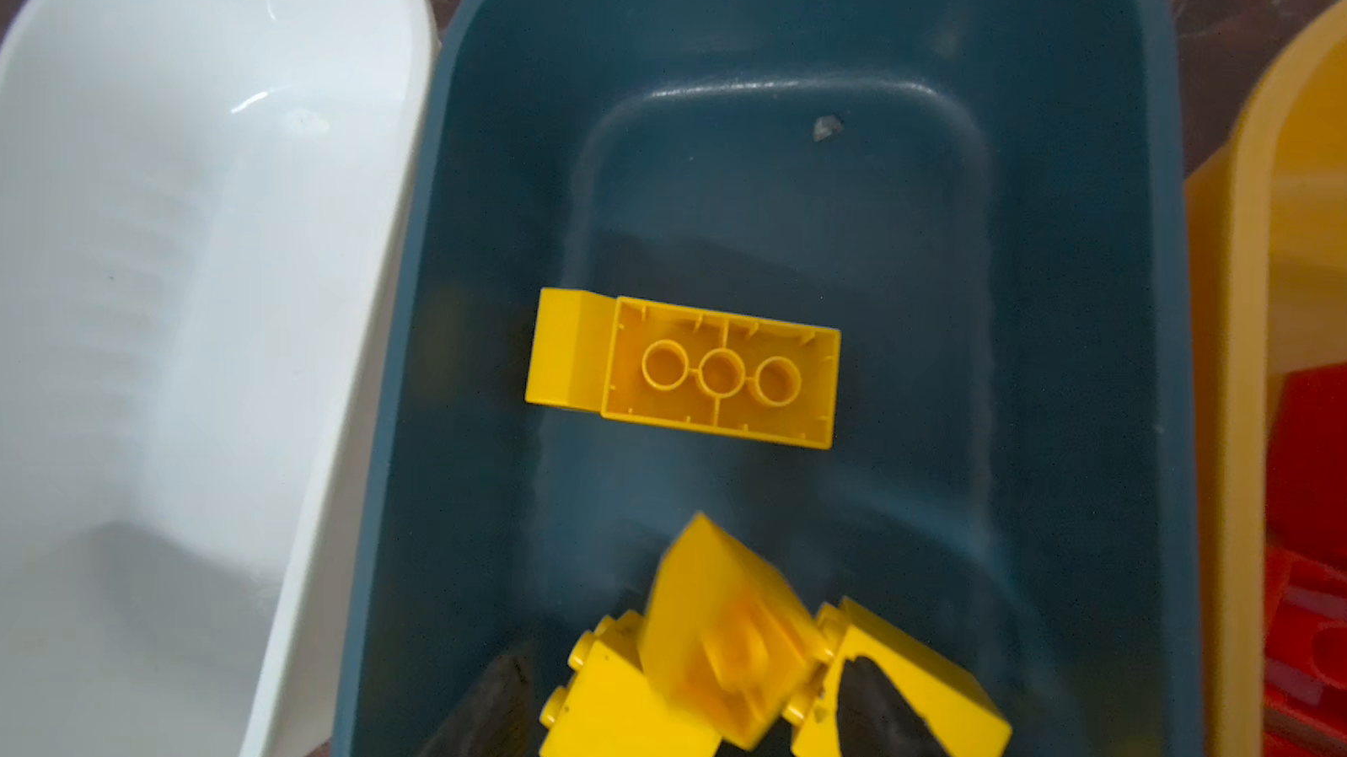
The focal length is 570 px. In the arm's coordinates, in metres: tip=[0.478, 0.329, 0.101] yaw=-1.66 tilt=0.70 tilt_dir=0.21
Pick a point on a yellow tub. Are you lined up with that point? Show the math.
Yellow tub: pixel (1345, 209)
Going straight down, the gripper lands at: (734, 588)
Offset right in the picture ≈ 0.166 m
Offset up in the picture ≈ 0.095 m
Picture right, in the arm's axes = (cos(yaw), sin(yaw)) = (cos(-1.66), sin(-1.66)) = (-0.089, -0.996)
Picture up, in the arm's axes = (-sin(yaw), cos(yaw)) = (0.996, -0.089)
Move = offset right · picture right + offset up · picture up = 0.166 · (-0.089, -0.996) + 0.095 · (0.996, -0.089) = (0.080, -0.174) m
New position = tip + move = (0.478, 0.329) + (0.080, -0.174) = (0.558, 0.155) m
Length of the move = √(0.080² + (-0.174)²) = 0.192 m
Lined up (within 0.02 m)? 0.192 ≥ 0.02, so no
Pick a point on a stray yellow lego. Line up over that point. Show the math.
Stray yellow lego: pixel (935, 683)
Going straight down, the gripper lands at: (734, 588)
Offset right in the picture ≈ 0.049 m
Offset up in the picture ≈ -0.014 m
Picture right, in the arm's axes = (cos(yaw), sin(yaw)) = (cos(-1.66), sin(-1.66)) = (-0.089, -0.996)
Picture up, in the arm's axes = (-sin(yaw), cos(yaw)) = (0.996, -0.089)
Move = offset right · picture right + offset up · picture up = 0.049 · (-0.089, -0.996) + (-0.014) · (0.996, -0.089) = (-0.018, -0.048) m
New position = tip + move = (0.478, 0.329) + (-0.018, -0.048) = (0.460, 0.281) m
Length of the move = √((-0.018)² + (-0.048)²) = 0.051 m
Already lined up (within 0.02 m)? 0.051 ≥ 0.02, so no
